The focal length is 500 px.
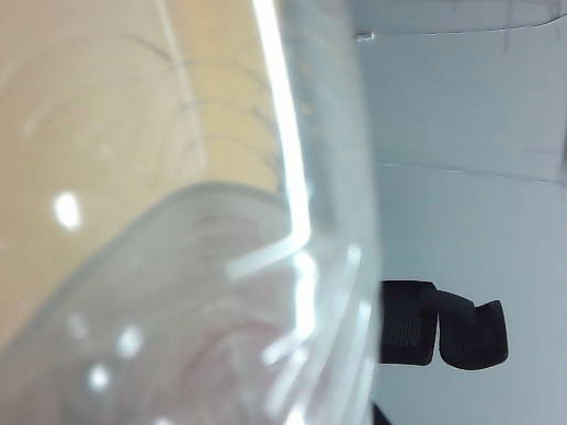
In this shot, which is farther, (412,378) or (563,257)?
(412,378)

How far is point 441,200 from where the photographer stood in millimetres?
1620

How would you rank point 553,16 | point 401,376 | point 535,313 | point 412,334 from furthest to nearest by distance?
point 401,376, point 535,313, point 553,16, point 412,334

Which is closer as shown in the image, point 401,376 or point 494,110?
point 494,110

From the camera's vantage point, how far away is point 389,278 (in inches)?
68.29

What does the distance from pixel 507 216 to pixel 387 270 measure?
0.415 meters

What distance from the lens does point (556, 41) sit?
139.0 cm

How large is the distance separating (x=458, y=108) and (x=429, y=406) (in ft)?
3.404

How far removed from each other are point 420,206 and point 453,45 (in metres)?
0.506

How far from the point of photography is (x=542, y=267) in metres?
1.559

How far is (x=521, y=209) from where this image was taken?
5.042 ft

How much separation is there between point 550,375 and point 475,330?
0.623m

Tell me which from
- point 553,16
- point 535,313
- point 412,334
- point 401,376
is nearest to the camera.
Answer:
point 412,334

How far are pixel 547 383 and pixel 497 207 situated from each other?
1.986 feet

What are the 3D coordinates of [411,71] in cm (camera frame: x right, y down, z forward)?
(40.2, -44.3, 157.2)

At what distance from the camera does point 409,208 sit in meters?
1.662

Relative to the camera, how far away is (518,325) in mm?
1631

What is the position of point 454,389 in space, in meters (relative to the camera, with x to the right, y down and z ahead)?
(0.588, 0.609, 1.754)

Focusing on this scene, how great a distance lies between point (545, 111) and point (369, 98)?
1.677ft

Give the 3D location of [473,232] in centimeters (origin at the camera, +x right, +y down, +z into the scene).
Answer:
(60.2, 6.4, 160.8)

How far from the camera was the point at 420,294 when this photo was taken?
4.401 feet

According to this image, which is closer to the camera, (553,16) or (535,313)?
(553,16)

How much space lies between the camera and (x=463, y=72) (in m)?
1.510
